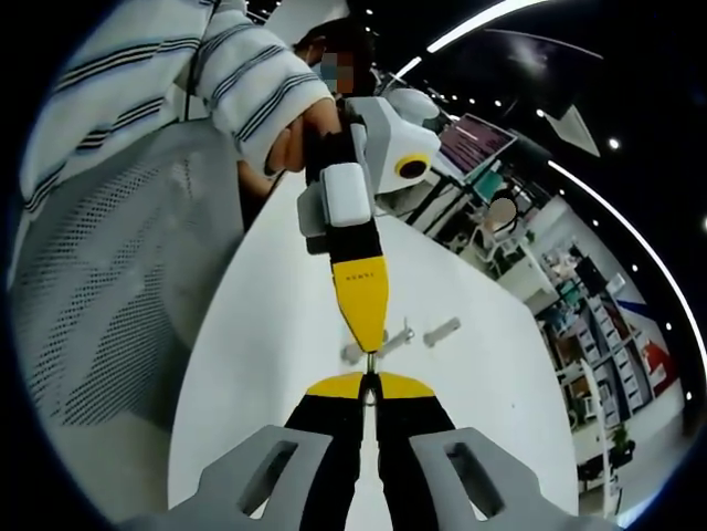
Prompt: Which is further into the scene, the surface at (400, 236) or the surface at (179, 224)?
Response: surface at (400, 236)

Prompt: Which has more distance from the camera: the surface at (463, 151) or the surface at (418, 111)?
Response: surface at (463, 151)

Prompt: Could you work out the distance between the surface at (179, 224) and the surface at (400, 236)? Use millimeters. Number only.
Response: 470

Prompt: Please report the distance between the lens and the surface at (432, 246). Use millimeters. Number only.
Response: 642

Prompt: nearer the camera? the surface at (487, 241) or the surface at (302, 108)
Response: surface at (302, 108)

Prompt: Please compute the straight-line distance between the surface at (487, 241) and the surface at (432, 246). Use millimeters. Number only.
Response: 1790

